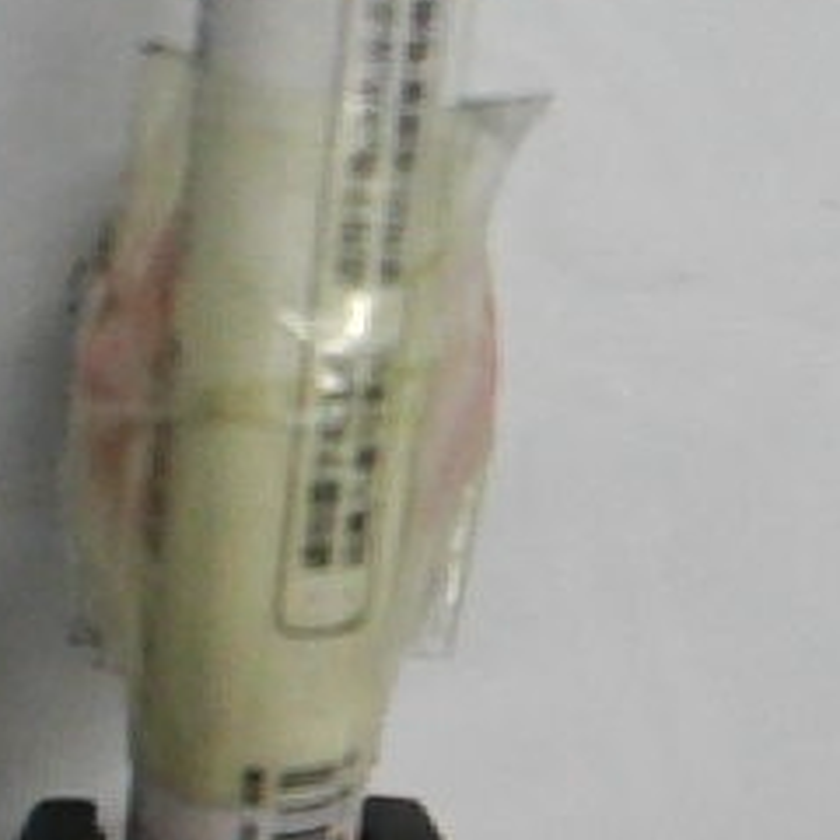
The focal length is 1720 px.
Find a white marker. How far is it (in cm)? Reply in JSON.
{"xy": [320, 166], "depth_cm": 8.1}
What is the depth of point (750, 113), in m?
0.149
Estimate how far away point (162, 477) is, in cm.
8.9
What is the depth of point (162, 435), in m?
0.088
